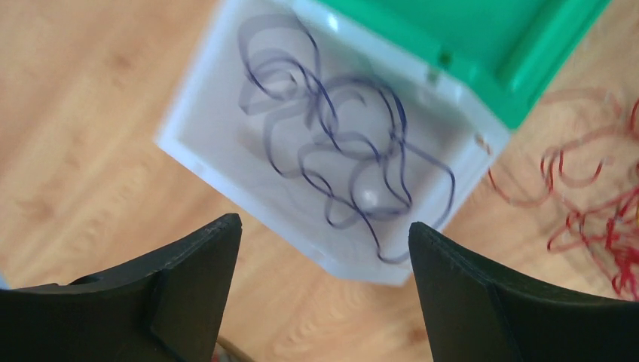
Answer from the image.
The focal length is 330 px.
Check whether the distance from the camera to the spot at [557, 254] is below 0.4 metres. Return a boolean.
true
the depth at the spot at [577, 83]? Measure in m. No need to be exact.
0.21 metres
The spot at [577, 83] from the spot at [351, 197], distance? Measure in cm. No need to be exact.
17 centimetres
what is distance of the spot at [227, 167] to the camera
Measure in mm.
207 millimetres
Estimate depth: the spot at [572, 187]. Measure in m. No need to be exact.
0.21 metres
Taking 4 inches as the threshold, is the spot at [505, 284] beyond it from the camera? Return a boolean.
false
